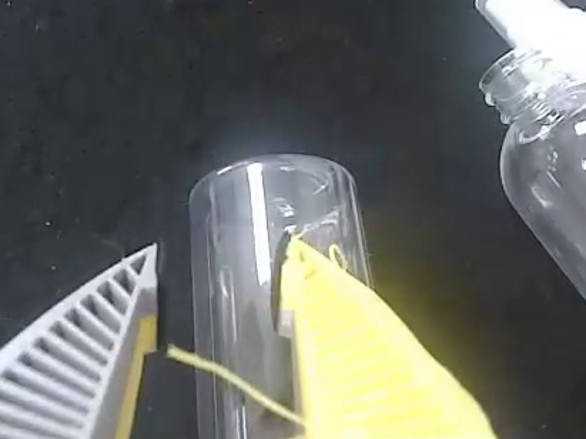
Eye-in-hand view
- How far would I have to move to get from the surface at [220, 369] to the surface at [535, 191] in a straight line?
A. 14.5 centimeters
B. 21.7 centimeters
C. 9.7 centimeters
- C
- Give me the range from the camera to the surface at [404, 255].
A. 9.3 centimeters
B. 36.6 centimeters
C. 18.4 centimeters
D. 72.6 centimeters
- C
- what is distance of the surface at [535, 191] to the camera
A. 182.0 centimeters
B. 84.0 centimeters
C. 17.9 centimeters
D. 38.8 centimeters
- C
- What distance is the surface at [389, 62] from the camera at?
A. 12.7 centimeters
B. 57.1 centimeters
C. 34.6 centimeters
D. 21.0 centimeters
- D
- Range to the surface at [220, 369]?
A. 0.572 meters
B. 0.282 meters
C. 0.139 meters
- C
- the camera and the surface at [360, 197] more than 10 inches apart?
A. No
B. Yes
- A
